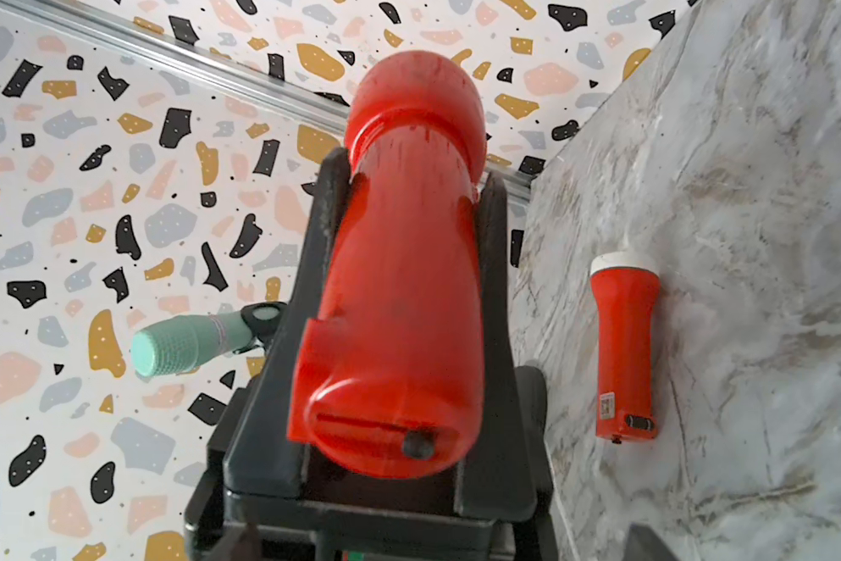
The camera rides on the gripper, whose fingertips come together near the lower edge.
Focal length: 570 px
Relative to the gripper's current aim, how far over and up or down is the plug in centimetres? Digits only. Positive means right and up.
Answer: (-1.5, +1.1)
Determine whether the white-rimmed flashlight is within 16 cm of the end-effector fingertips.
Answer: No.
Distance the end effector must still advance to draw level with the plug in centimetres? Digits only.
Answer: 1.7
